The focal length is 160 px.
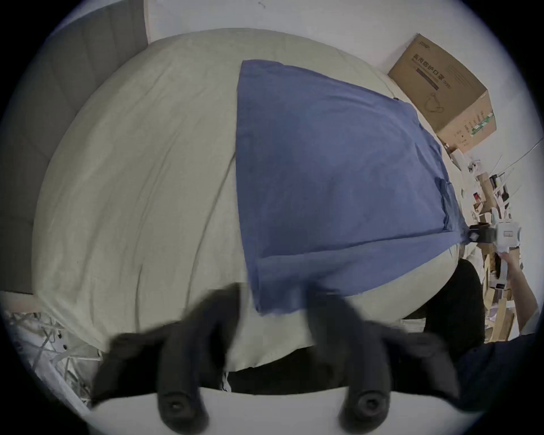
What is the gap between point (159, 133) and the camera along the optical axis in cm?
16.1

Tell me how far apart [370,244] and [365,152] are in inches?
5.85

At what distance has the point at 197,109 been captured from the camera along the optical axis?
181 mm

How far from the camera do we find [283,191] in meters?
0.172

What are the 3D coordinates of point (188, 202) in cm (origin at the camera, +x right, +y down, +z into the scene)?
(-8.4, -1.6, 14.8)

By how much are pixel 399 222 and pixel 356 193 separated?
0.094 meters

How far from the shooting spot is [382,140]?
0.246m

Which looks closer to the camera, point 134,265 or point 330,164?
point 134,265

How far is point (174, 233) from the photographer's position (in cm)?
13.8

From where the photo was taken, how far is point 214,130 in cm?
17.5

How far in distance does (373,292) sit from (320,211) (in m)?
0.132

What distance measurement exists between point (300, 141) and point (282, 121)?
1.64 inches

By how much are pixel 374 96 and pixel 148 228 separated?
2.000 ft

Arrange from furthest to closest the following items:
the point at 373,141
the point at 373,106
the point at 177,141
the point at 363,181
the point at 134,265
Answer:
the point at 373,106, the point at 373,141, the point at 363,181, the point at 177,141, the point at 134,265

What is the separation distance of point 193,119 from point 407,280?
0.394m

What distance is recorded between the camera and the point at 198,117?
0.177 meters

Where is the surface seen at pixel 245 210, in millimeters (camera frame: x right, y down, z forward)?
(-26, -7, 160)

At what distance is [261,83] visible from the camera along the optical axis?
0.729 feet

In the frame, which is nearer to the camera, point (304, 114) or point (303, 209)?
point (303, 209)

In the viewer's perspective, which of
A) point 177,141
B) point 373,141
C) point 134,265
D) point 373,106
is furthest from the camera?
point 373,106

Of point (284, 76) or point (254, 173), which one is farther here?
point (284, 76)

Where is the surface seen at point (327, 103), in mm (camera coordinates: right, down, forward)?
(103, -215, 240)

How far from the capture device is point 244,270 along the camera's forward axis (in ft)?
0.484
